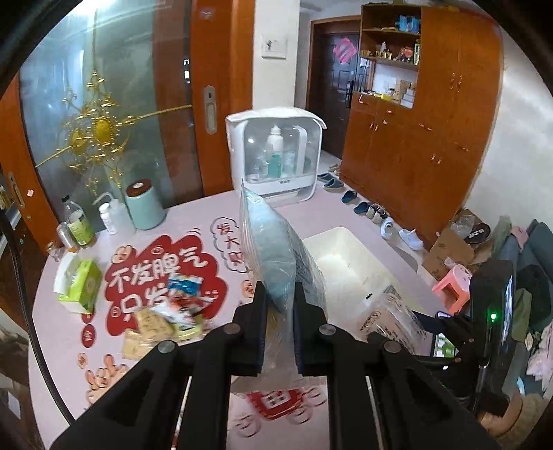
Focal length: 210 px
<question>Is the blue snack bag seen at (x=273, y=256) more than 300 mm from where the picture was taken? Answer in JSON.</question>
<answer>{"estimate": false}</answer>
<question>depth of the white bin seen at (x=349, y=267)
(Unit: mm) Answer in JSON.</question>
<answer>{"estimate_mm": 504}</answer>
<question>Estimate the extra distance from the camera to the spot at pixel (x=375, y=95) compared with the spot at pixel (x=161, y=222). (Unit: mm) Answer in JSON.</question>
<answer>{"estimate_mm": 916}</answer>
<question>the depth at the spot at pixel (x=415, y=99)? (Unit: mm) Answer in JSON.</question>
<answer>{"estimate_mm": 1179}</answer>
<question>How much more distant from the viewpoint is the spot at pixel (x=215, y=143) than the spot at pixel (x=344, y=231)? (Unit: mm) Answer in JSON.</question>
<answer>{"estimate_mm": 149}</answer>
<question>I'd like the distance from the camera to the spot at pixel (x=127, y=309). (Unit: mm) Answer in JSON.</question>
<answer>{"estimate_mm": 388}</answer>
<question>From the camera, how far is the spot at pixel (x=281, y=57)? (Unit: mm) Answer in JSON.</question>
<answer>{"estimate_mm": 514}</answer>
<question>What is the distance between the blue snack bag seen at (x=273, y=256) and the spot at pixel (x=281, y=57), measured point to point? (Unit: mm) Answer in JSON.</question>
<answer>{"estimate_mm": 706}</answer>
